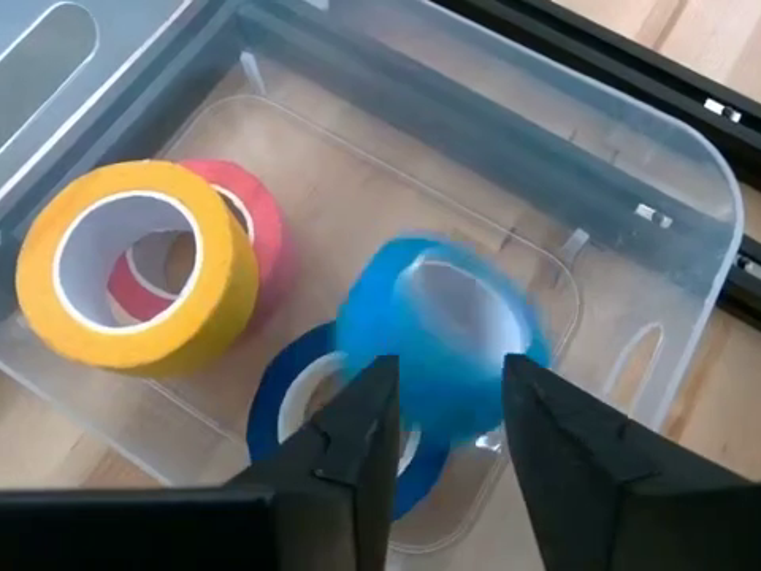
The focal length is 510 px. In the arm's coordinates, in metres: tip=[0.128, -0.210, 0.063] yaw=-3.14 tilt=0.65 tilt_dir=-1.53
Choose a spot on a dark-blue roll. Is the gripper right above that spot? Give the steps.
Dark-blue roll: pixel (281, 403)
Where the gripper would land: (452, 385)
Gap right in the image ≈ -0.051 m
Gap up in the image ≈ -0.003 m
Image right, in the arm's axes = (cos(yaw), sin(yaw)) = (cos(-3.14), sin(-3.14)) = (-1.000, -0.002)
Image up, in the arm's axes = (-sin(yaw), cos(yaw)) = (0.002, -1.000)
Move = gap right × image right + gap up × image up = -0.051 × (-1.000, -0.002) + (-0.003) × (0.002, -1.000) = (0.051, 0.003) m
New position = tip + move = (0.128, -0.210) + (0.051, 0.003) = (0.179, -0.207) m
Distance to move = √(0.051² + 0.003²) = 0.051 m
Lined up (within 0.02 m)? 0.051 ≥ 0.02, so no
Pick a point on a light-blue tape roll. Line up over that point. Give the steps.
Light-blue tape roll: pixel (432, 324)
Where the gripper would land: (452, 385)
Gap right in the image ≈ -0.005 m
Gap up in the image ≈ 0.016 m
Image right, in the arm's axes = (cos(yaw), sin(yaw)) = (cos(-3.14), sin(-3.14)) = (-1.000, -0.002)
Image up, in the arm's axes = (-sin(yaw), cos(yaw)) = (0.002, -1.000)
Move = gap right × image right + gap up × image up = -0.005 × (-1.000, -0.002) + 0.016 × (0.002, -1.000) = (0.005, -0.016) m
New position = tip + move = (0.128, -0.210) + (0.005, -0.016) = (0.133, -0.226) m
Distance to move = √(0.005² + (-0.016)²) = 0.017 m
Lined up before the move (within 0.02 m)? 0.017 < 0.02, so yes
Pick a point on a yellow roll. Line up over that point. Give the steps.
Yellow roll: pixel (130, 260)
Where the gripper would land: (452, 385)
Gap right in the image ≈ -0.099 m
Gap up in the image ≈ 0.040 m
Image right, in the arm's axes = (cos(yaw), sin(yaw)) = (cos(-3.14), sin(-3.14)) = (-1.000, -0.002)
Image up, in the arm's axes = (-sin(yaw), cos(yaw)) = (0.002, -1.000)
Move = gap right × image right + gap up × image up = -0.099 × (-1.000, -0.002) + 0.040 × (0.002, -1.000) = (0.099, -0.040) m
New position = tip + move = (0.128, -0.210) + (0.099, -0.040) = (0.227, -0.250) m
Distance to move = √(0.099² + (-0.040)²) = 0.107 m
Lined up before the move (within 0.02 m)? 0.107 ≥ 0.02, so no
